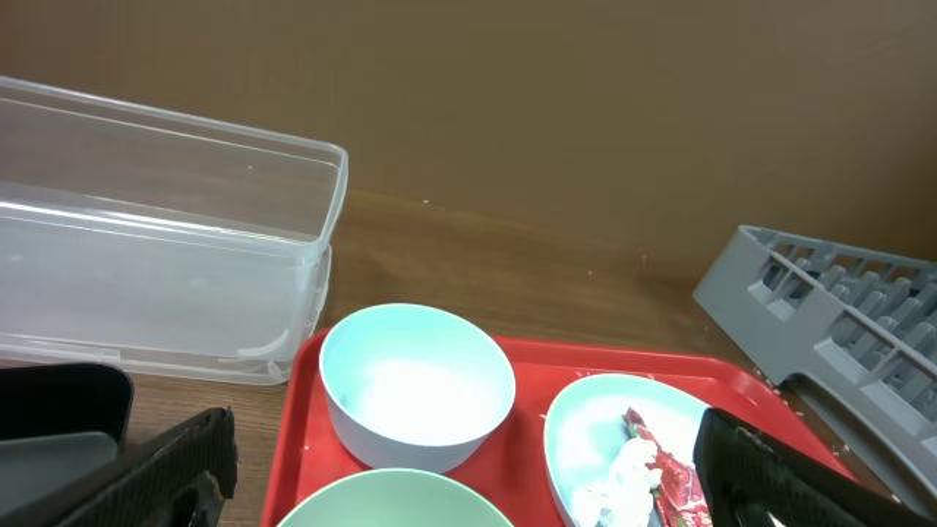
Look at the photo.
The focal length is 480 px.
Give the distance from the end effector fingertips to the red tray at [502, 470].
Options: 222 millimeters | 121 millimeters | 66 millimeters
222 millimeters
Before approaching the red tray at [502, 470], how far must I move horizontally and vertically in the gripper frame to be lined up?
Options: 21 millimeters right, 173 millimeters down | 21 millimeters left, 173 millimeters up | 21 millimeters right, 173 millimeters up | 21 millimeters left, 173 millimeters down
21 millimeters right, 173 millimeters down
